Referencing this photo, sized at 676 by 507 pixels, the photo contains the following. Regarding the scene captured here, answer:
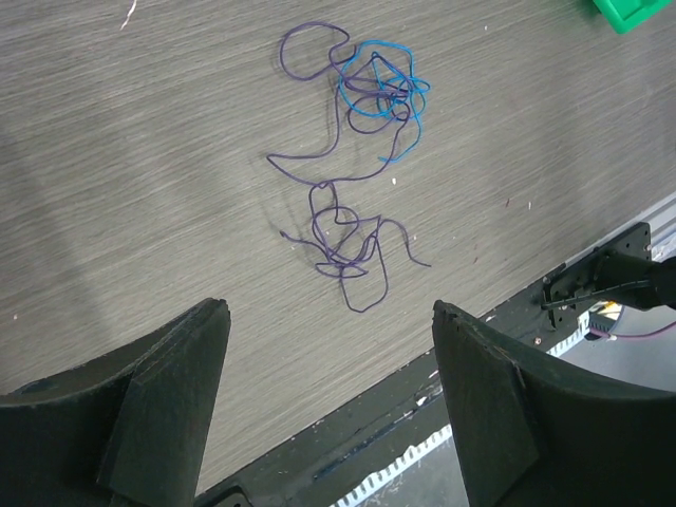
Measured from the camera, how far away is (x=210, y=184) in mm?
317

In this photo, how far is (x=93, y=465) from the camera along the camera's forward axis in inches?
2.57

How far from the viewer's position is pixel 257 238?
343 mm

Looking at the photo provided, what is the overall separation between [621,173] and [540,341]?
0.241 meters

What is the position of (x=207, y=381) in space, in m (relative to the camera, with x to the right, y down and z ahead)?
(-0.039, 0.038, 0.123)

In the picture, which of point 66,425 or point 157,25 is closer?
point 66,425

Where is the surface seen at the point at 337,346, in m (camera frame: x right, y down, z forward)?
(-0.002, 0.088, 0.400)

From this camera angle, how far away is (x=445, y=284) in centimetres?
44.1

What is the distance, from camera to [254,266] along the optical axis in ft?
1.137

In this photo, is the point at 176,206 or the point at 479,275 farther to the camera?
the point at 479,275

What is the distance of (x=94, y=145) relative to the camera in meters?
0.279

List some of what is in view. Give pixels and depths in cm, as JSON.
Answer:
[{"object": "blue knot", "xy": [382, 86], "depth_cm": 35.9}]

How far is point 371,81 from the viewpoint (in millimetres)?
355

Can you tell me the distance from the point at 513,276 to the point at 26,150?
471 mm

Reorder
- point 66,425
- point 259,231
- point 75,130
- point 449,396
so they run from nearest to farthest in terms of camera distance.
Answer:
1. point 66,425
2. point 449,396
3. point 75,130
4. point 259,231

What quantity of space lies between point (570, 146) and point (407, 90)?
238 mm

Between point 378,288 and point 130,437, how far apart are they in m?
0.338

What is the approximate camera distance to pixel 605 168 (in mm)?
513
